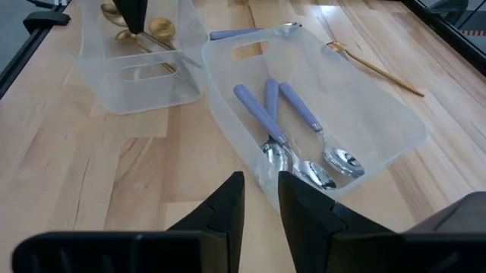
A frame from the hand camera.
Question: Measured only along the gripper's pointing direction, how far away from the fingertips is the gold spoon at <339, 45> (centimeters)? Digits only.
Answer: 39.0

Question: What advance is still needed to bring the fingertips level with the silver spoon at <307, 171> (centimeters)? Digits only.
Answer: 13.1

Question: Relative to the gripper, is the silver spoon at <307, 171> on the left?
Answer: no

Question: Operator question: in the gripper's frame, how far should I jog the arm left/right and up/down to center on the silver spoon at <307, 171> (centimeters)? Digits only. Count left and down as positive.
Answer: [-5.7, 6.6]

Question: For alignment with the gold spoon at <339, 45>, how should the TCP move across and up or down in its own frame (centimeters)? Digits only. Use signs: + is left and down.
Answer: [-16.9, -5.7]

